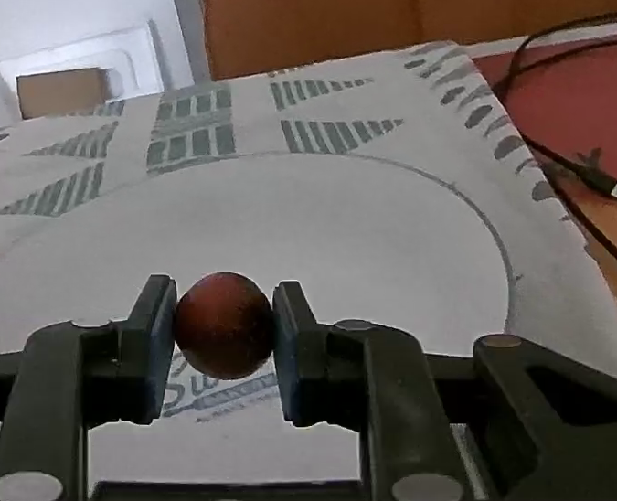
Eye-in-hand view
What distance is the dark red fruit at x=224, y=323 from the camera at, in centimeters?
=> about 12.3cm
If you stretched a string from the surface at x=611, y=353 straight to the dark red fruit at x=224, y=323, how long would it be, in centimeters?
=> about 14.6cm
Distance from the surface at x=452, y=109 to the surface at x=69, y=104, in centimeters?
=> about 153.2cm
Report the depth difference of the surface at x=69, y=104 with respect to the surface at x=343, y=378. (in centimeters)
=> about 161.6cm
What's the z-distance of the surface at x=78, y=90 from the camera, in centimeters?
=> about 170.2cm
